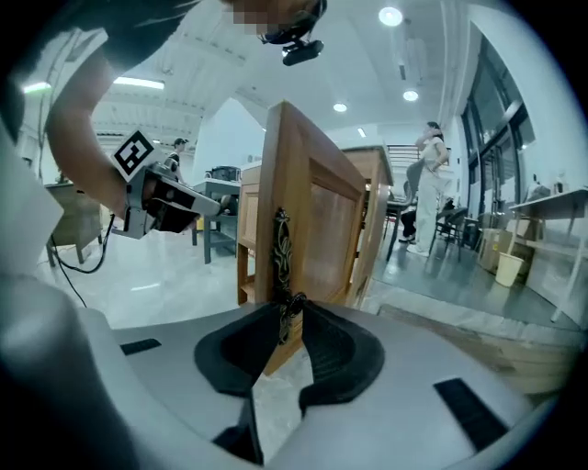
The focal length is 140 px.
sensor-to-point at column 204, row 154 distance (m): 2.50
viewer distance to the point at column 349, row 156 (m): 0.30
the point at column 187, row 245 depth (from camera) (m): 1.51
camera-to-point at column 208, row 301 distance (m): 0.70
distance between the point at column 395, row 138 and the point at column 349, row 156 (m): 6.70
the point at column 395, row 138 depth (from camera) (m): 4.22
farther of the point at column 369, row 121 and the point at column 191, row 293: point at column 369, row 121
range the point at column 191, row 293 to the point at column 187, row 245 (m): 1.06
